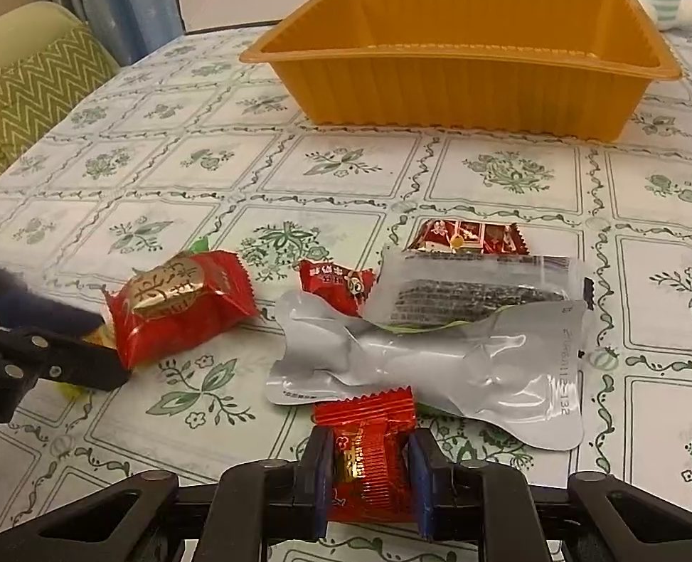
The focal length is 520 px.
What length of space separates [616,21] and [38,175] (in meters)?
0.499

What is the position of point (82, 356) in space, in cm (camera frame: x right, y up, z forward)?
(-10.2, -2.8, 18.7)

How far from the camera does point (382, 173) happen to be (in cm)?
30.3

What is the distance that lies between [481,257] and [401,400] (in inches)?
3.33

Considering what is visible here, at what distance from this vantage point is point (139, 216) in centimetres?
31.3

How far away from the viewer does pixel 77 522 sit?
0.071 meters

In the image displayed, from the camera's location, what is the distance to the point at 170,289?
20.7 cm

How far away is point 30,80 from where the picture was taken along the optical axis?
1.038 m

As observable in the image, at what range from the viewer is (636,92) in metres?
0.261

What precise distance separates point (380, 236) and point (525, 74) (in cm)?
12.9

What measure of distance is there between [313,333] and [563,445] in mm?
94

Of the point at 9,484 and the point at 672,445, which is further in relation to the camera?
the point at 9,484

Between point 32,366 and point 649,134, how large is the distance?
0.364 m

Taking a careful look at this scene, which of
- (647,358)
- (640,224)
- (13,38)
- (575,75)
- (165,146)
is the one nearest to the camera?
(647,358)

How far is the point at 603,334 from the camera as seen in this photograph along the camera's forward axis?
0.192m

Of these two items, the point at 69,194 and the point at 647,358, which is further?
the point at 69,194

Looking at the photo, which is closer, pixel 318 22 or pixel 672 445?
pixel 672 445

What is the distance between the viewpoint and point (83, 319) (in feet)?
0.702

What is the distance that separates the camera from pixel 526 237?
24.2cm

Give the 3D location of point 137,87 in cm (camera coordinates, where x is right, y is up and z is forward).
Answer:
(-22.0, 20.5, 50.6)

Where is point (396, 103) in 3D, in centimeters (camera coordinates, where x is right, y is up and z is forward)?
(3.2, 11.4, 32.9)

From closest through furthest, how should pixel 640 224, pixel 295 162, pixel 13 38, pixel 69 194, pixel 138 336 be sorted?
pixel 138 336 < pixel 640 224 < pixel 295 162 < pixel 69 194 < pixel 13 38

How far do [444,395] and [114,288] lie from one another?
18.4 cm
